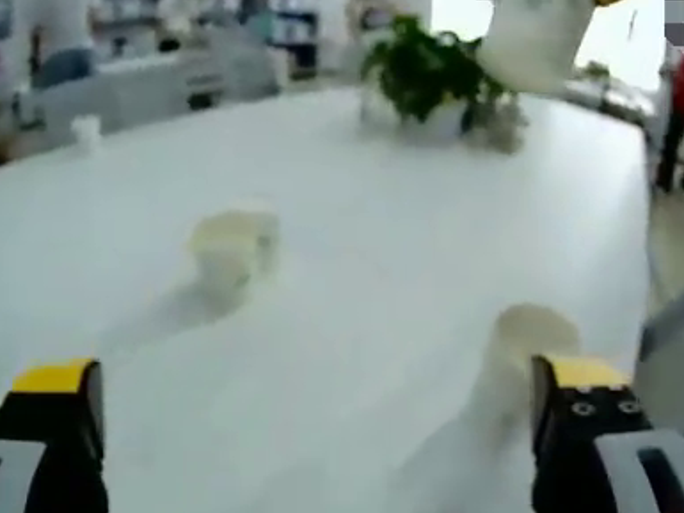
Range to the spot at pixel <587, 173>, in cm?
79.5 centimeters
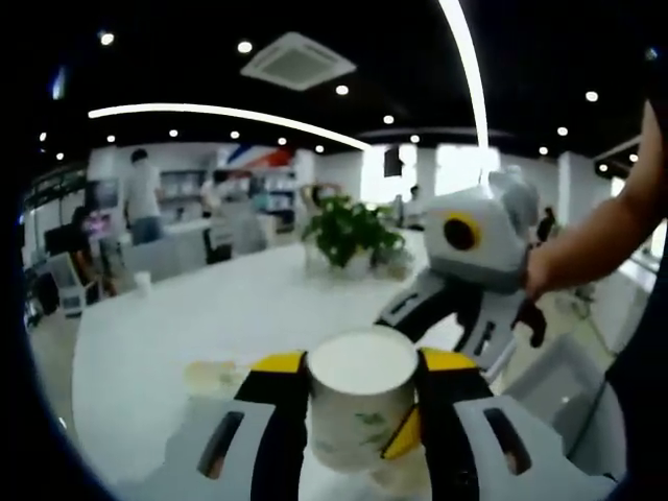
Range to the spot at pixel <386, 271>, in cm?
86.2 centimeters
